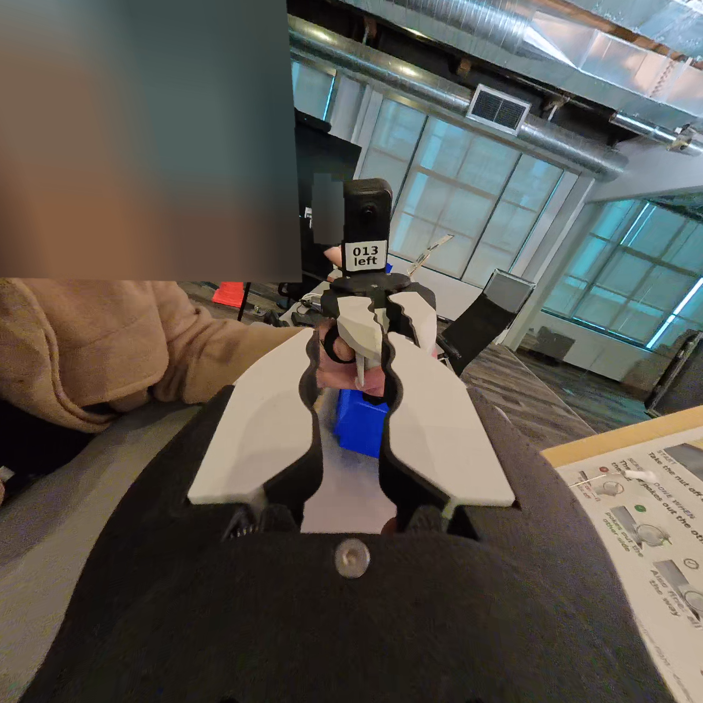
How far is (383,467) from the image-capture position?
0.251 feet

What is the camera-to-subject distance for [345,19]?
364.5 cm

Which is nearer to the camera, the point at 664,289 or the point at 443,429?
the point at 443,429

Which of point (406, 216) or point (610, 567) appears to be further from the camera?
point (406, 216)

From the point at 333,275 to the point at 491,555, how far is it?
2199 millimetres

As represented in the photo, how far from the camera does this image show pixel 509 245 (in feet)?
16.40

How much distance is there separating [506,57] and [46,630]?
156.05 inches

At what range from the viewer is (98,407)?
34.0 cm

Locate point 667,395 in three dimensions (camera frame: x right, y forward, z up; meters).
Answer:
(1.084, 1.011, -0.151)

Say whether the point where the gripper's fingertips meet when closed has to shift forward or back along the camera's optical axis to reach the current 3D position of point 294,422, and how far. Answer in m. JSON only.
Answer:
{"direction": "back", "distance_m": 0.064}

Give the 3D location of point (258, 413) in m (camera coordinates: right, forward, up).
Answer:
(-0.026, 0.083, -0.018)

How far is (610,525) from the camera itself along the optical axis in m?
0.23

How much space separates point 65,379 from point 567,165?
5623 millimetres

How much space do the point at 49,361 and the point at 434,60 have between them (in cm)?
536.2

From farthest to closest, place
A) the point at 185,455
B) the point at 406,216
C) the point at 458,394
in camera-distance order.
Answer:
1. the point at 406,216
2. the point at 458,394
3. the point at 185,455

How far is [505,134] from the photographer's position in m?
3.76

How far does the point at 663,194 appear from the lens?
3196mm

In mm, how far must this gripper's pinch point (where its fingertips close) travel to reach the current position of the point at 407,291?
123

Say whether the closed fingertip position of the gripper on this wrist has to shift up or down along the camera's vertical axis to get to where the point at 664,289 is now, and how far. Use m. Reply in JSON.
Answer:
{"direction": "up", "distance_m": 1.028}

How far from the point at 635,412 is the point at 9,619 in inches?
234.30

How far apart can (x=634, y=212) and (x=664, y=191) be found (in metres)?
1.77

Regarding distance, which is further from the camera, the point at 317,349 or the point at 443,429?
the point at 317,349

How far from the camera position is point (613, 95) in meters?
2.57

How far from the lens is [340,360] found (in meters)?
0.25

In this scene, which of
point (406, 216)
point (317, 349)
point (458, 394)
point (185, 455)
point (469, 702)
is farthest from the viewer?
point (406, 216)

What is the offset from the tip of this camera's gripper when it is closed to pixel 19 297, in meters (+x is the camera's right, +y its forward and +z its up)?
(-0.238, 0.066, 0.031)

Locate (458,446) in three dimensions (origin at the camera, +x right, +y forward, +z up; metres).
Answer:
(0.027, 0.075, -0.024)
